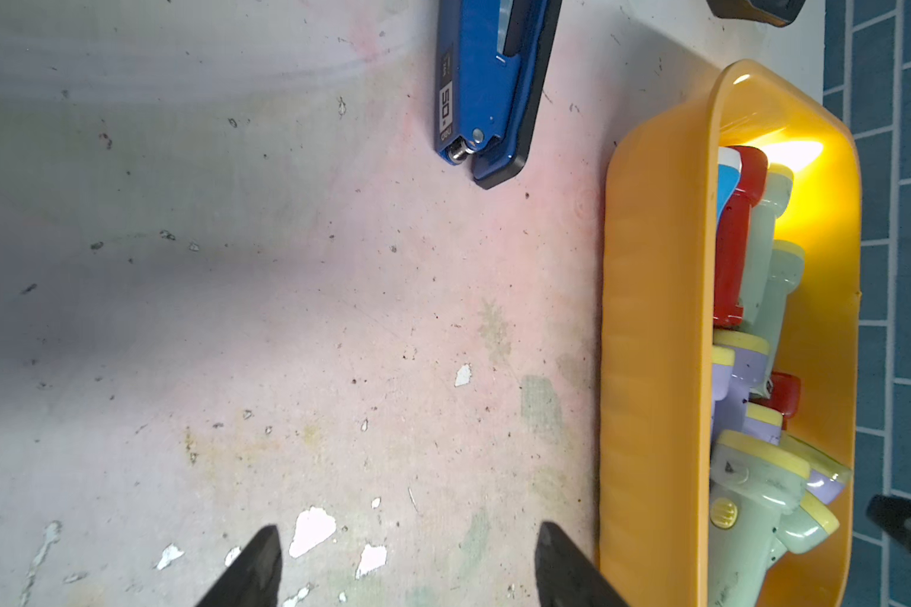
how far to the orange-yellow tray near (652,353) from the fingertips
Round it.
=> 18 centimeters
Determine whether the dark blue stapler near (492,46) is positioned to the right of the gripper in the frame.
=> yes
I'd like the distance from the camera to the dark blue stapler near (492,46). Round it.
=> 18 centimeters
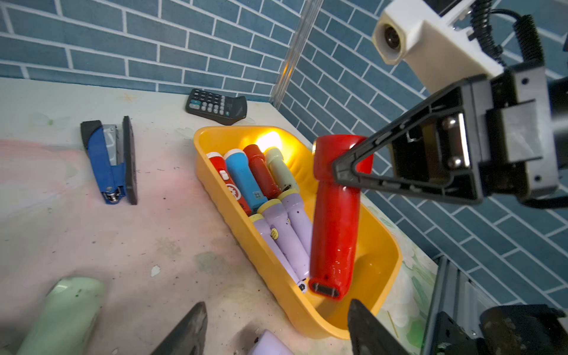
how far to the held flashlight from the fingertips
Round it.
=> 7 centimeters
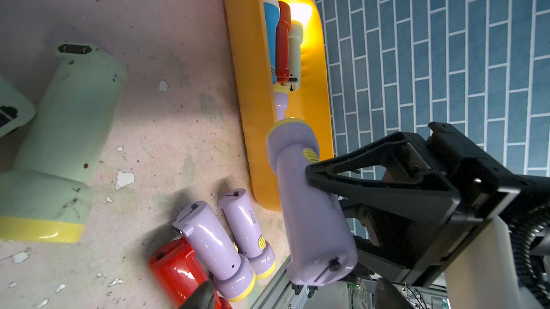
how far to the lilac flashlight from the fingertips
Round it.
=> 3 centimeters
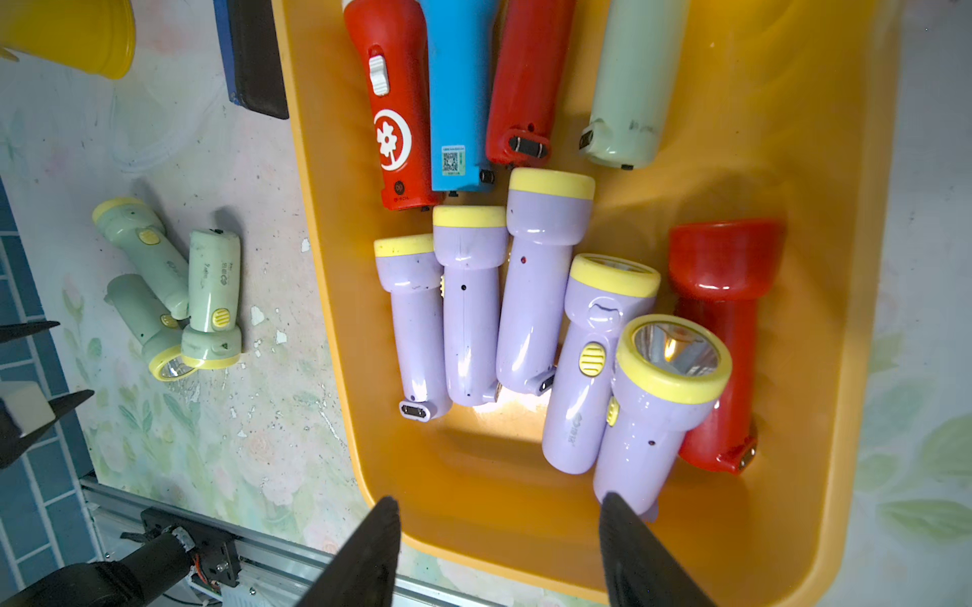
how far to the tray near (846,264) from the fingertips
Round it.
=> 15 centimeters
